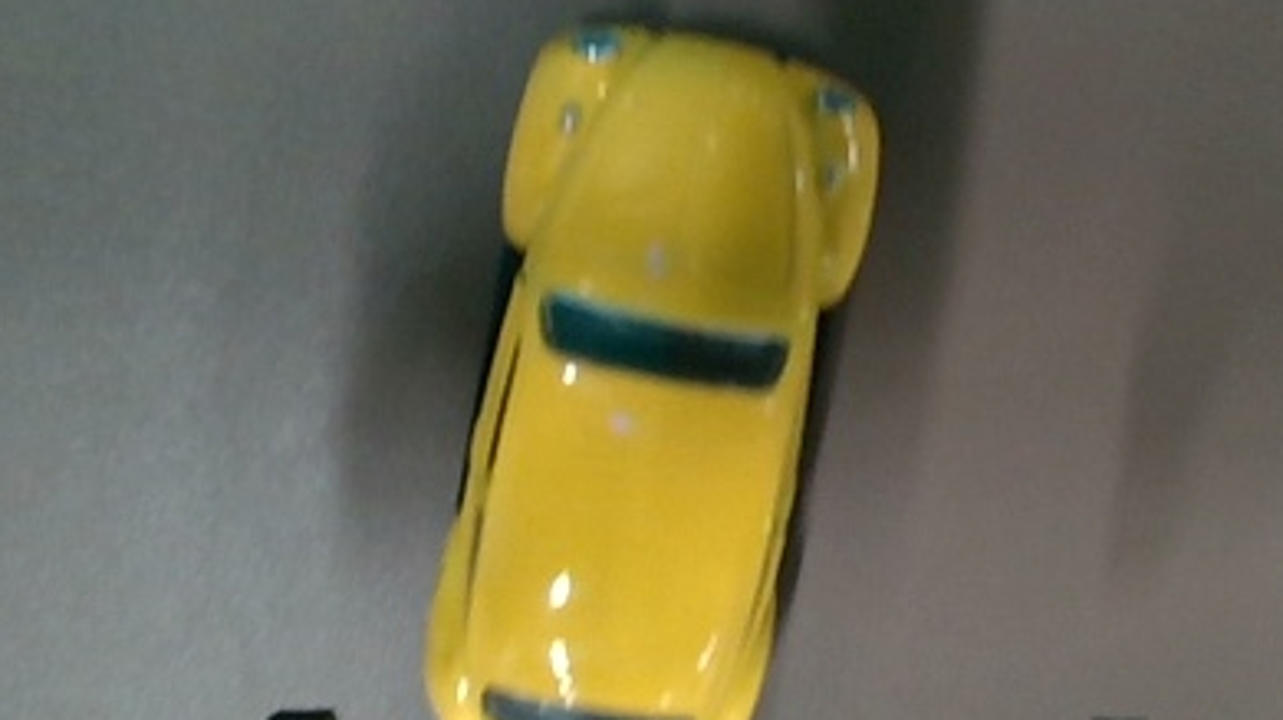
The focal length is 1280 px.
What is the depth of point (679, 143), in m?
0.153
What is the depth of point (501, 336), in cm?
16.0
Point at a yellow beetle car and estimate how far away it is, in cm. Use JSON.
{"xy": [689, 179], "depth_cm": 15.3}
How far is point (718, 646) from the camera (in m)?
0.160
